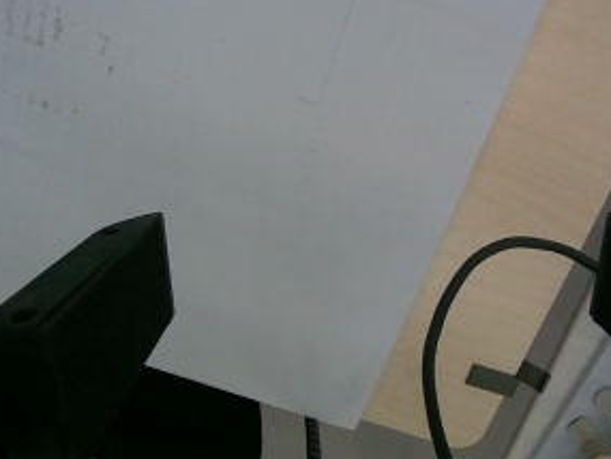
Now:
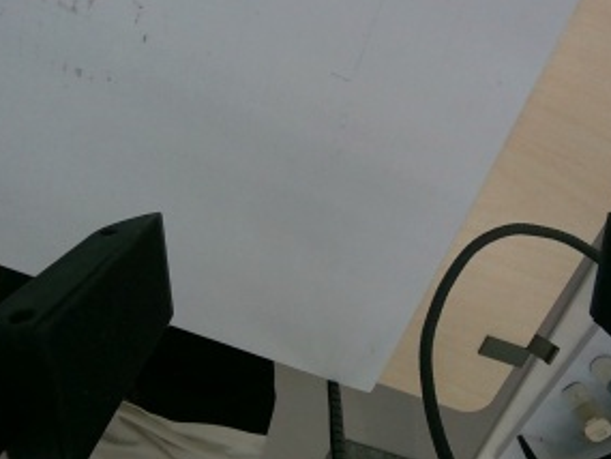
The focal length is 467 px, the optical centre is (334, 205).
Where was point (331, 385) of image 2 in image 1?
[308, 420]
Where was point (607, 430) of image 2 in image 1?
out of view
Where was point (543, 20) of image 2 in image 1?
[505, 39]
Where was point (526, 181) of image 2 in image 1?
[501, 200]
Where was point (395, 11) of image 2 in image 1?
[358, 35]
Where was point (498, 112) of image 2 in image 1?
[467, 131]
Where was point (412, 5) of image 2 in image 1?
[375, 29]
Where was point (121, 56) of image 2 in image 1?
[87, 88]
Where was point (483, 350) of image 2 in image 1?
[470, 380]
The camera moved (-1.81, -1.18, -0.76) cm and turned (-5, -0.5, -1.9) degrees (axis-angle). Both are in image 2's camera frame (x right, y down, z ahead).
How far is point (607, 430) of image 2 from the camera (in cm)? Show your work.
Match in image 1: out of view, so can't triangulate
Depth by eye ≈ 111.7 cm
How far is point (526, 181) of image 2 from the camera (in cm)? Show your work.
Match in image 1: (501, 200)
Lens distortion: small
With the camera's turn undone = (501, 200) rotated by (5, 0.5, 1.9) degrees = (507, 165)
Disparity in x = 507 - 526 = -19 px
Pixels from centre = 507 - 334 = 173 px
Depth = (focal length · move right - pixels from centre · move ahead) / disparity = (467 · (-1.81) - 173 · (-0.76)) / (-19) = (-845.27 - (-131.48)) / (-19) = -713.79 / (-19) = 37.6 cm
